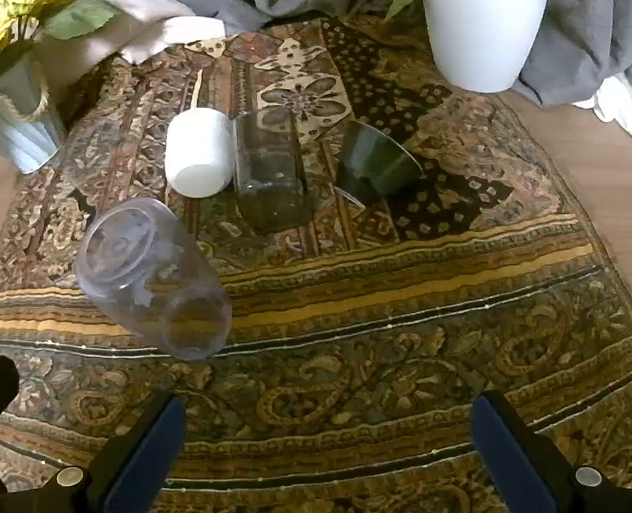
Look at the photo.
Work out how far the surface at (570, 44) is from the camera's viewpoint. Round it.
About 32 centimetres
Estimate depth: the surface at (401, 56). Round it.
About 44 centimetres
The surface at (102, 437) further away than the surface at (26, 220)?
No
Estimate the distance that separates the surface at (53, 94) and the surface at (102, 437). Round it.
About 52 centimetres
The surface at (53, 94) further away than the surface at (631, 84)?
Yes
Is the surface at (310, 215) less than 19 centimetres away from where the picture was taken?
No
